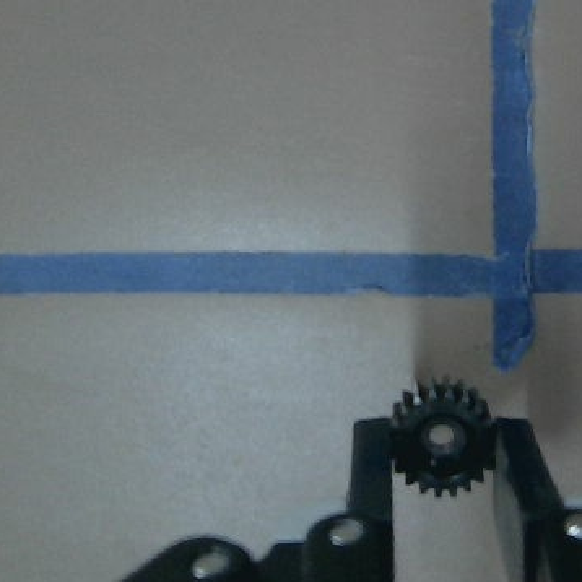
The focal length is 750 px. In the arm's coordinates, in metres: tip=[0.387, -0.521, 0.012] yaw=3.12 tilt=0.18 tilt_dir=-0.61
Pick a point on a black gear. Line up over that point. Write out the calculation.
Black gear: pixel (441, 423)
Where the gripper would land: (442, 472)
Error right in the picture ≈ 0.001 m
Error up in the picture ≈ 0.013 m
Picture right, in the arm's axes = (cos(yaw), sin(yaw)) = (cos(3.12), sin(3.12)) = (-1.000, 0.022)
Picture up, in the arm's axes = (-sin(yaw), cos(yaw)) = (-0.022, -1.000)
Move = error right × picture right + error up × picture up = 0.001 × (-1.000, 0.022) + 0.013 × (-0.022, -1.000) = (-0.001, -0.013) m
New position = tip + move = (0.387, -0.521) + (-0.001, -0.013) = (0.386, -0.534) m
Distance to move = √((-0.001)² + (-0.013)²) = 0.013 m
Already lined up (within 0.02 m)? 0.013 < 0.02, so yes
